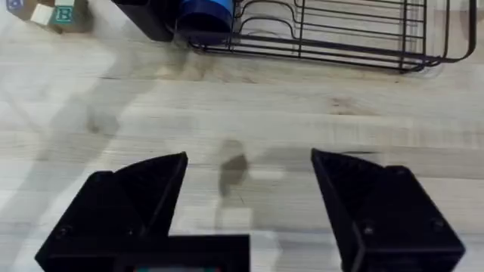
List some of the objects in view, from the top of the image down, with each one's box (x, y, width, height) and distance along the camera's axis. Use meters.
1. black wire dish rack: [178, 0, 299, 73]; 0.455 m
2. blue cup: [176, 0, 58, 45]; 0.377 m
3. wooden letter block: [52, 0, 36, 32]; 0.431 m
4. black plastic container: [112, 0, 67, 42]; 0.345 m
5. wooden letter block: [30, 1, 32, 32]; 0.433 m

